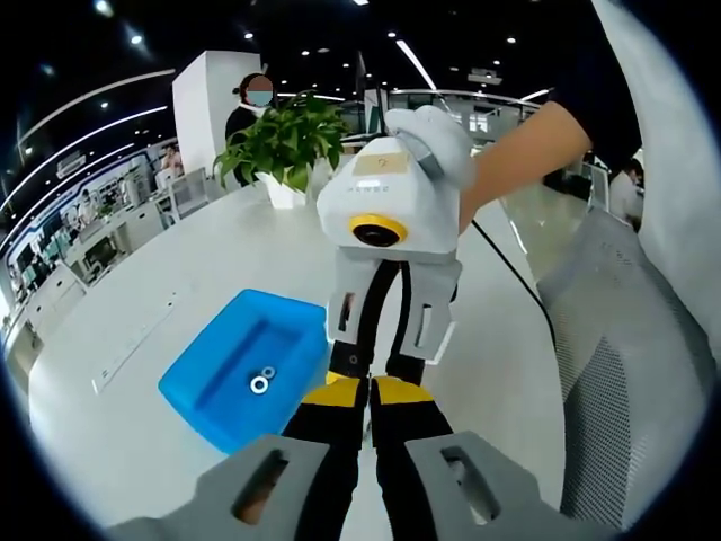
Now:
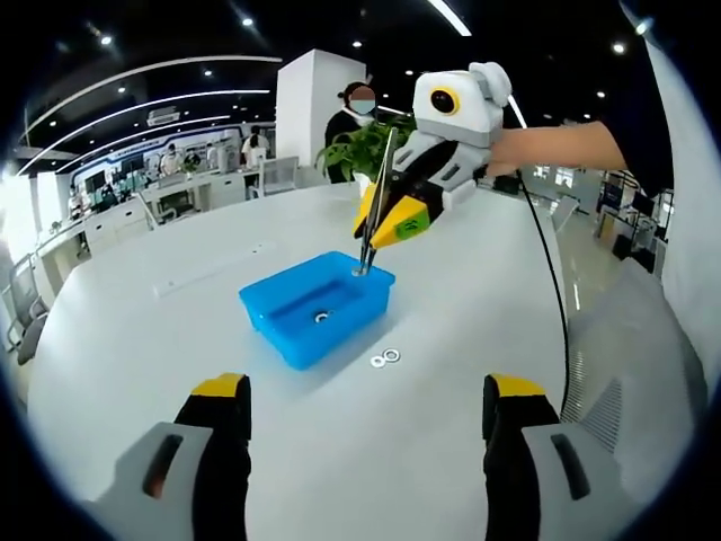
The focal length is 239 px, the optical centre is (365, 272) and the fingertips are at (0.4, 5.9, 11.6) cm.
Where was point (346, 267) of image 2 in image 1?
[264, 306]
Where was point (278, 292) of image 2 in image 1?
[200, 366]
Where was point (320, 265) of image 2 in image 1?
[236, 311]
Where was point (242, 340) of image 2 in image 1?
[180, 439]
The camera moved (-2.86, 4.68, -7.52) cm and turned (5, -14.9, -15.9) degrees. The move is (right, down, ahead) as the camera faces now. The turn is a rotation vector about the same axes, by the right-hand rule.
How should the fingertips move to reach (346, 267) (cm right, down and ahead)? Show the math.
Match in image 1: (264, 306)
Lens distortion: small
Without the rotation = (264, 306) rotated by (-5, 14.9, 15.9) degrees = (322, 305)
Shift in y = 305 − 267 = 38 px
Pixels from centre = 305 − 272 = 33 px
Depth = (focal length × move down − pixels from centre × move ahead) ÷ shift = (239 × 4.68 − 33 × (-7.52)) ÷ 38 = (1118.52 − (-248.16)) ÷ 38 = 1366.68 ÷ 38 = 36.0 cm
Right of the camera = (x − centre x) × depth ÷ focal length = (346 − 365) × 36.0 ÷ 239 = -2.9 cm
Down from the camera = (y − centre y) × depth ÷ focal length = (267 − 272) × 36.0 ÷ 239 = -0.8 cm
From the fingertips = (right, down, depth) − fingertips = (-2.9, -0.8, 36.0) − (0.4, 5.9, 11.6) = (-3.3, -6.7, 24.4) cm
Between the fingers? no
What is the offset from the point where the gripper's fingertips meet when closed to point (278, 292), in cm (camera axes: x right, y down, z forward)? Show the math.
Match in image 1: (200, 366)
Lens distortion: too large to triangulate
Estimated depth ≈ 30.8 cm
Right of the camera ≈ -11.7 cm
Down from the camera ≈ 2.8 cm
From the fingertips = (right, down, depth) − fingertips = (-11.7, 2.8, 30.8) − (0.4, 5.9, 11.6) = (-12.1, -3.1, 19.2) cm
Between the fingers? no
